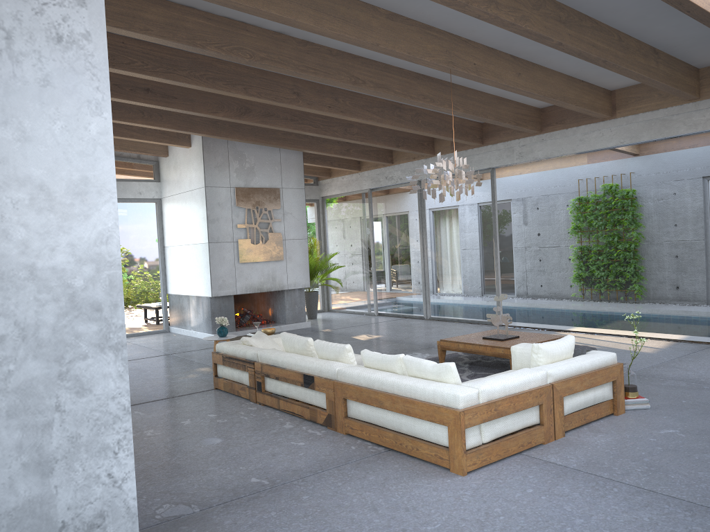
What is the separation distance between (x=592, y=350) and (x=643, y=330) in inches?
205

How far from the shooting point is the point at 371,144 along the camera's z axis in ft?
34.7

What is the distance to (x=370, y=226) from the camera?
521 inches

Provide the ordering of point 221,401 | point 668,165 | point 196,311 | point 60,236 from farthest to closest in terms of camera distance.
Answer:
point 668,165
point 196,311
point 221,401
point 60,236

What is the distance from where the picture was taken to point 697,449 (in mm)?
4181

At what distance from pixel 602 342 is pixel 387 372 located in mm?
4948

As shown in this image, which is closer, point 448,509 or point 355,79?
point 448,509

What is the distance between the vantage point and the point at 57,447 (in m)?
1.67

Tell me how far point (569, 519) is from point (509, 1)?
170 inches

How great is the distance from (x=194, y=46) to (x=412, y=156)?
642 centimetres

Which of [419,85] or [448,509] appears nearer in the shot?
[448,509]

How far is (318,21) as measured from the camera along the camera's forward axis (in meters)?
5.64

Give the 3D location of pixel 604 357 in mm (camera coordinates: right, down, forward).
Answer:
(2024, 740, 4993)

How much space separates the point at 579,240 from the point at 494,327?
452cm

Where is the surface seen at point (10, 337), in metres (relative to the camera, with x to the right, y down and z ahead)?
(-0.90, 0.18, 1.60)

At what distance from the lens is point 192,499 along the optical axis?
3.78m

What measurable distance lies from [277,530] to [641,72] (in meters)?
6.21

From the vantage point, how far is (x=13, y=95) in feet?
5.28

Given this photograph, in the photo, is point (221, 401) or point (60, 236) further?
point (221, 401)

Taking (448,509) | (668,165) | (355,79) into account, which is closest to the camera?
(448,509)

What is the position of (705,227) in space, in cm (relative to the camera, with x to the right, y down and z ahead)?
(676, -74, 1186)

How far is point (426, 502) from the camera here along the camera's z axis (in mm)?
3555

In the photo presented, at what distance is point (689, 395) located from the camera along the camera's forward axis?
556 cm
